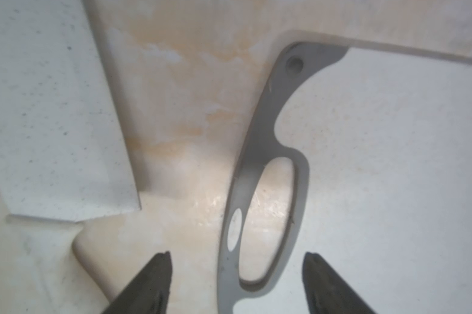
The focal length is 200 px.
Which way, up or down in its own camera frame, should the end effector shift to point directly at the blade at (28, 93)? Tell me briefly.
Up, in the camera frame.
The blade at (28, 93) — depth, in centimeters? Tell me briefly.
I'd say 9.0 centimetres.
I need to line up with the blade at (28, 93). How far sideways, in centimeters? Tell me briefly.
Best guess: 8.9 centimetres to the left.
